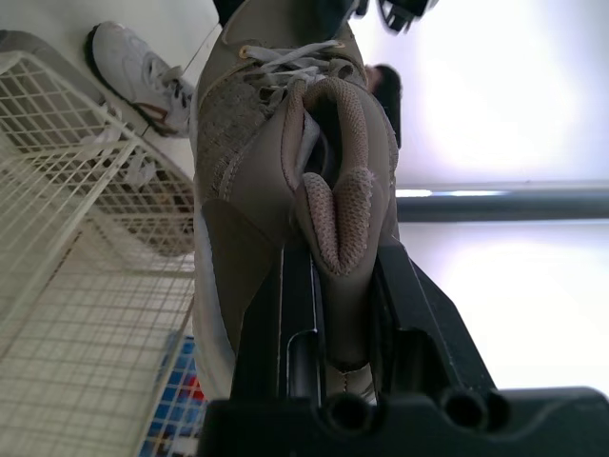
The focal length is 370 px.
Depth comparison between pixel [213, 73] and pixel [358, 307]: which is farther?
Pixel [213, 73].
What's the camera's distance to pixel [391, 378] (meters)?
0.07 m.
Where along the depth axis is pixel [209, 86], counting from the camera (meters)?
0.16 m.
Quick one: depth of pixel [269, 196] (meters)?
0.10 m.
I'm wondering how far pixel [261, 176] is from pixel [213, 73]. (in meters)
0.08 m.
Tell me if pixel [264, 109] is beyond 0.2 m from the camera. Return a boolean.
False
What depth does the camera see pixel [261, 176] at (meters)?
0.10 m.
